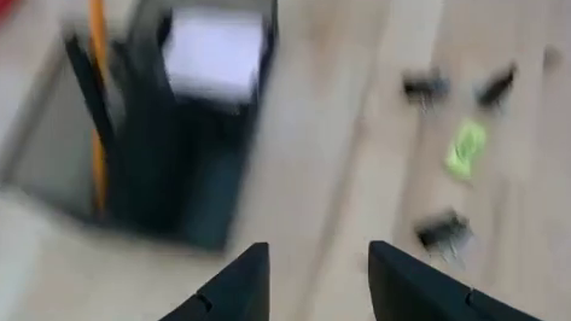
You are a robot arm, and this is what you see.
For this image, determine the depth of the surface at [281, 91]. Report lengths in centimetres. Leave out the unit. 33
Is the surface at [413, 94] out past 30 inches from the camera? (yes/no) No
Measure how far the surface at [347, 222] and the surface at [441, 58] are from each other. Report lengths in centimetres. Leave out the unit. 17
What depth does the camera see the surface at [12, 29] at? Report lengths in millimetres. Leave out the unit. 341
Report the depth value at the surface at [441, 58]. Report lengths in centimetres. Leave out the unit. 35
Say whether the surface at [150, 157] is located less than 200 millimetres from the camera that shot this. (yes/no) No
